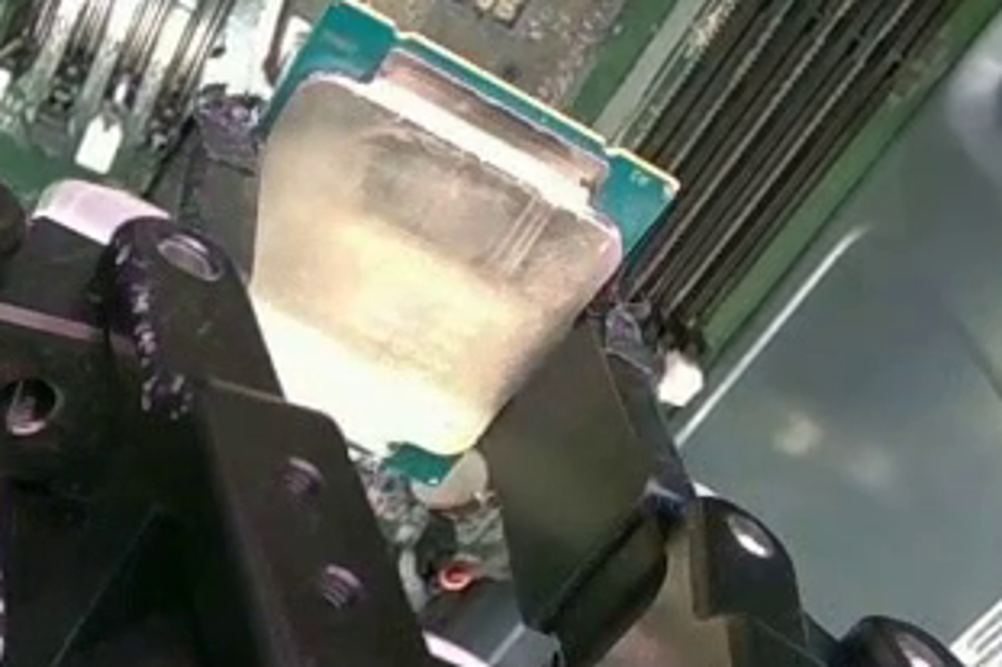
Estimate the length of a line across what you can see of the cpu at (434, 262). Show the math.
True span ≈ 4.1 cm
Edges: (261, 161), (559, 335)
Span in the image = √((559 − 261)² + (335 − 161)²) = 345 px
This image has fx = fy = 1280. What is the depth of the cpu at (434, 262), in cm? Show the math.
Depth = focal length × true span / span in the image = 1280 × 4.1 / 345 = 15.2 cm
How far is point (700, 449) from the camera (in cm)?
29.4
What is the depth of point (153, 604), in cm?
9.1
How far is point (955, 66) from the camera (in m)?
0.254
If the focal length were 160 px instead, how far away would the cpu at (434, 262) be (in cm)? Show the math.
Depth = focal length × true span / span in the image = 160 × 4.1 / 345 = 1.9 cm
